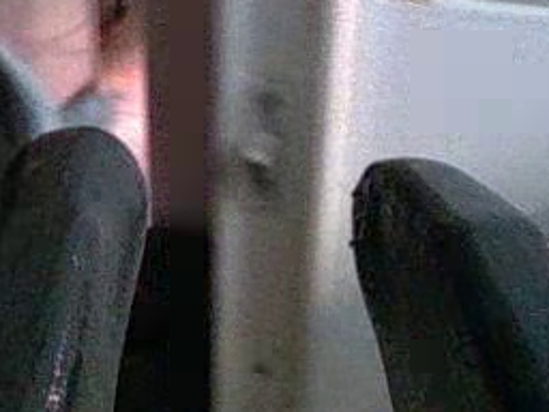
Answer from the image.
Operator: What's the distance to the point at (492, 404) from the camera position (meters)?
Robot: 0.068 m
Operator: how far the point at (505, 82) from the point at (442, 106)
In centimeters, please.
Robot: 2.5 cm
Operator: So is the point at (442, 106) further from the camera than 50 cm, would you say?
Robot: no
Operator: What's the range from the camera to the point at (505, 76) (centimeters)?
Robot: 33.5 cm
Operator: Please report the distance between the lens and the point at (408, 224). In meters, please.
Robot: 0.088 m
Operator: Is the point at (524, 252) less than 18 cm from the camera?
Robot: yes
